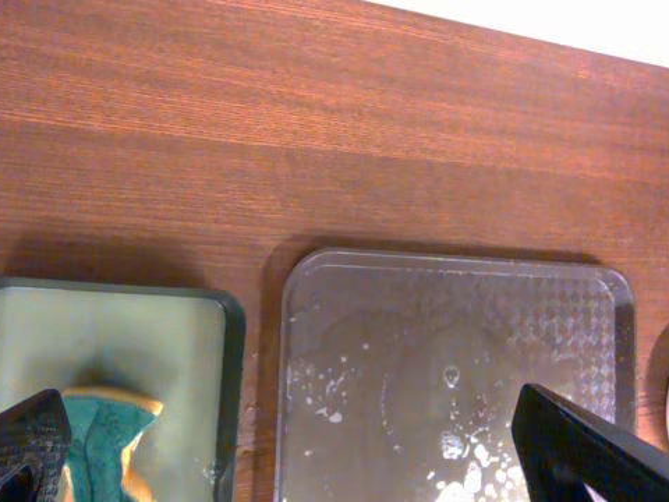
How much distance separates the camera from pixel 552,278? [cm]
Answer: about 49.6 cm
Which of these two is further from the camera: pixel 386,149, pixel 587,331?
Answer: pixel 587,331
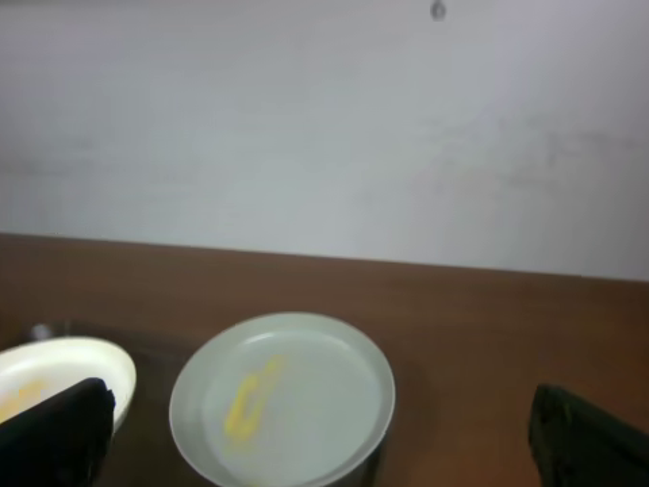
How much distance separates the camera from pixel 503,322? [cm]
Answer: about 51.6 cm
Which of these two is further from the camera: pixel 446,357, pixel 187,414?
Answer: pixel 446,357
